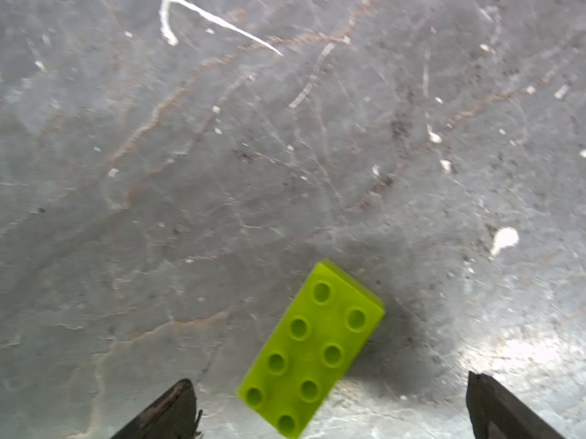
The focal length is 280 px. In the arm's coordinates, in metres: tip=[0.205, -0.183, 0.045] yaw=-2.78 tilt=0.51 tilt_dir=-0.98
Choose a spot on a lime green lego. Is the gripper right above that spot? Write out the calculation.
Lime green lego: pixel (333, 315)
Where the gripper would land: (337, 379)
Gap right in the picture ≈ -0.002 m
Gap up in the picture ≈ 0.024 m
Picture right, in the arm's axes = (cos(yaw), sin(yaw)) = (cos(-2.78), sin(-2.78)) = (-0.935, -0.354)
Picture up, in the arm's axes = (-sin(yaw), cos(yaw)) = (0.354, -0.935)
Move = gap right * picture right + gap up * picture up = -0.002 * (-0.935, -0.354) + 0.024 * (0.354, -0.935) = (0.010, -0.022) m
Target = tip + move = (0.205, -0.183) + (0.010, -0.022) = (0.215, -0.205) m
Distance to move = sqrt(0.010^2 + (-0.022)^2) = 0.024 m
Lined up (within 0.02 m)? 0.024 >= 0.02, so no
